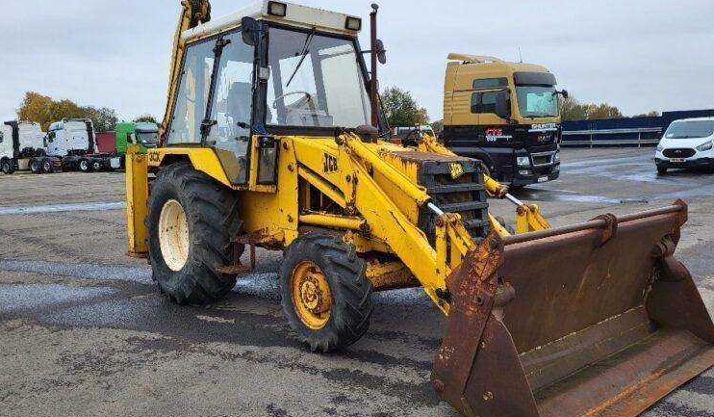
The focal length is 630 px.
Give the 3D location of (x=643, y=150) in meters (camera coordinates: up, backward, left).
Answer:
(3.38, -37.04, -16.76)

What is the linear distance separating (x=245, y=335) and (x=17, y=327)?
84.4 inches

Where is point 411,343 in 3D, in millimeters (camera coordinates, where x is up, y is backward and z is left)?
(-1105, -5154, -446)

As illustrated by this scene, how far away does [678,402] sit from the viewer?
3.96 m

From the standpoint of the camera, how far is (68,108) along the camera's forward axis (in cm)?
7537

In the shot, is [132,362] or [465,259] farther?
[132,362]

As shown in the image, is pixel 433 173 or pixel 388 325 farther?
pixel 388 325

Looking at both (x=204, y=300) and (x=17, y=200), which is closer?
(x=204, y=300)

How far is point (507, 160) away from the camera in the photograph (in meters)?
16.5

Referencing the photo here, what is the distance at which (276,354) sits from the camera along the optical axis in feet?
16.1

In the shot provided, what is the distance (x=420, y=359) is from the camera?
4.77 m

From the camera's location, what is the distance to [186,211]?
5.98 meters

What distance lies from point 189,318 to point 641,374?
390cm

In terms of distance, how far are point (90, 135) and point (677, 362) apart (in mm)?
37073

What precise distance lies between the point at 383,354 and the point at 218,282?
194 centimetres

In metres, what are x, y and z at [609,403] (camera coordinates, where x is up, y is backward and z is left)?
(-1.17, -3.79, -1.52)

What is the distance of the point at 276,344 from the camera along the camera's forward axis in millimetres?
5147

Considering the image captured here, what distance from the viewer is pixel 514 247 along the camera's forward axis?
11.9ft

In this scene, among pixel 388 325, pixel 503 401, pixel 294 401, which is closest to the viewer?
pixel 503 401

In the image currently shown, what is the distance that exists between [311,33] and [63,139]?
34246 millimetres

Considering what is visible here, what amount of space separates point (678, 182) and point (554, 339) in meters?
17.7

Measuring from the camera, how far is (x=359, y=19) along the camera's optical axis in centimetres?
638

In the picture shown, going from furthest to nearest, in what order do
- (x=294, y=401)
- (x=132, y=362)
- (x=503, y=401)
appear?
(x=132, y=362), (x=294, y=401), (x=503, y=401)
